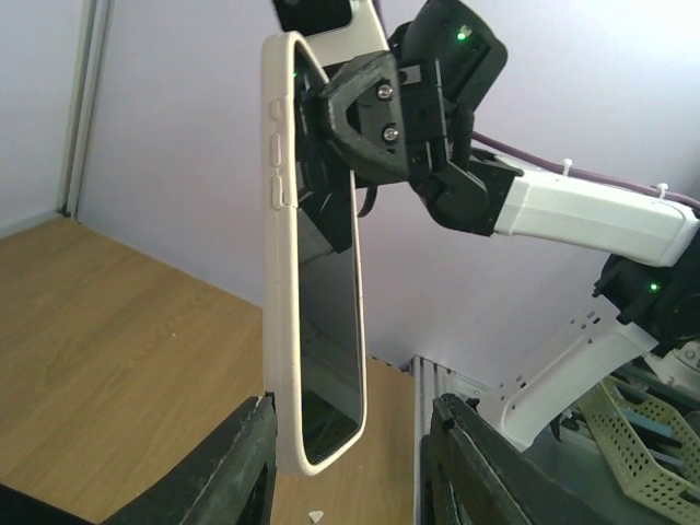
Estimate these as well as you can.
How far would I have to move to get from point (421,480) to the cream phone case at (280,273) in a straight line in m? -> About 0.545 m apart.
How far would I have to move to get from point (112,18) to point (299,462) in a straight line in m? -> About 0.810 m apart.
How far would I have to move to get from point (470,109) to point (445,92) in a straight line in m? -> About 0.025 m apart.
